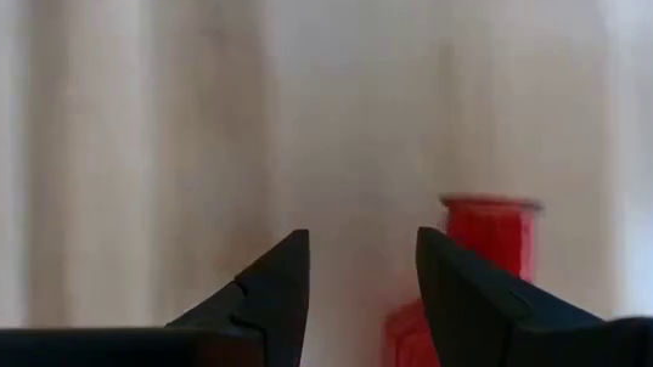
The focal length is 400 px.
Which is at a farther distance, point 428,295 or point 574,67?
point 574,67

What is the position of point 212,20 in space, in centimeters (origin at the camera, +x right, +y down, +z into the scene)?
(-4.2, -6.0, 14.4)

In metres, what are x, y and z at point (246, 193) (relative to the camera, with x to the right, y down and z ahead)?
(-0.029, 0.004, 0.144)

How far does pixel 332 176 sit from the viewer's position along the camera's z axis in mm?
146

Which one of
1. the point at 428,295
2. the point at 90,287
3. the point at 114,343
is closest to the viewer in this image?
the point at 114,343

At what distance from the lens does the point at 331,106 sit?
147 mm

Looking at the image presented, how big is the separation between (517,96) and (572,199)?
0.149 feet

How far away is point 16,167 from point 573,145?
20.7 cm

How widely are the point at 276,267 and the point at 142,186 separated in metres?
0.085

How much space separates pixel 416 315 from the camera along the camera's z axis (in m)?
0.148

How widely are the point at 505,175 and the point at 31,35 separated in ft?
0.596

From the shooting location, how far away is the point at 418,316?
0.484 ft

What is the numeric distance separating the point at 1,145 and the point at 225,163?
0.079m

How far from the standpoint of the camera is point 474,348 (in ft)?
0.234

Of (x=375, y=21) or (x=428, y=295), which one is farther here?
(x=375, y=21)

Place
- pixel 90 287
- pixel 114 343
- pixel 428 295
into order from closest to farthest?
pixel 114 343 → pixel 428 295 → pixel 90 287

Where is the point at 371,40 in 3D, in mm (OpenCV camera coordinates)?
(17, -54, 148)

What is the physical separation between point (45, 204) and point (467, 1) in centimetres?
17.3

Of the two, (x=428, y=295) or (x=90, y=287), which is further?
(x=90, y=287)

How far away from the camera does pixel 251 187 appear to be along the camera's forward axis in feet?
0.473

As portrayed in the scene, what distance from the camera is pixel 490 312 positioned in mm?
65

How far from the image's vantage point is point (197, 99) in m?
0.143

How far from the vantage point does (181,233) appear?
0.466 ft
